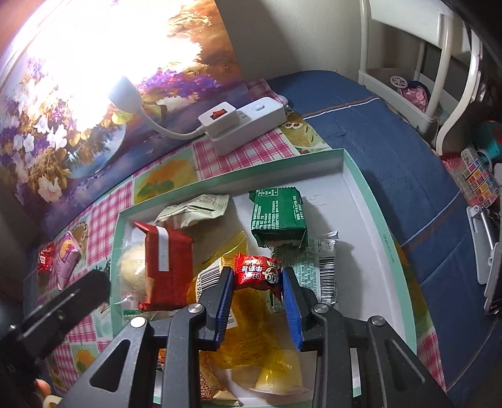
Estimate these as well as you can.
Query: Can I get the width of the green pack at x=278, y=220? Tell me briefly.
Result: That'd be about 3.9 centimeters.
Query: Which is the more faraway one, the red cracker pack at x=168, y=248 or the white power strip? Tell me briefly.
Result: Probably the white power strip.
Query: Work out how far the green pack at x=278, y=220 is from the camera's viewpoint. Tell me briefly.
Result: It's roughly 14.2 centimeters from the lens.
